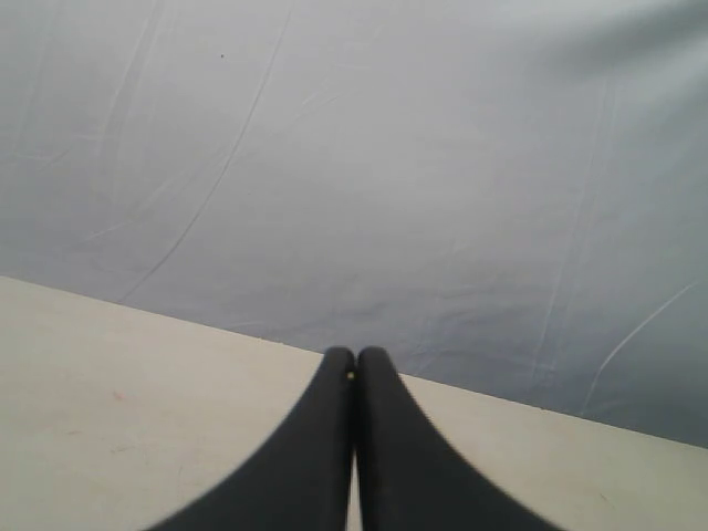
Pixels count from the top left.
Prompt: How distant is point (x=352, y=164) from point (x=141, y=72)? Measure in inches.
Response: That's roughly 12.2 inches.

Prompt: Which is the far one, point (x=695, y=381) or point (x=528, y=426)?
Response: That's point (x=695, y=381).

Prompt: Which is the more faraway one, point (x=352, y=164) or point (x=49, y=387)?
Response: Point (x=352, y=164) sits farther back.

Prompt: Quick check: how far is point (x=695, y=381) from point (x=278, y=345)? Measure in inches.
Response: Around 30.0 inches, point to point.

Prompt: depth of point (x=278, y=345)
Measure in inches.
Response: It's roughly 29.2 inches from the lens.

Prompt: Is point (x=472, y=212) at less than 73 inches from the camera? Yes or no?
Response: Yes

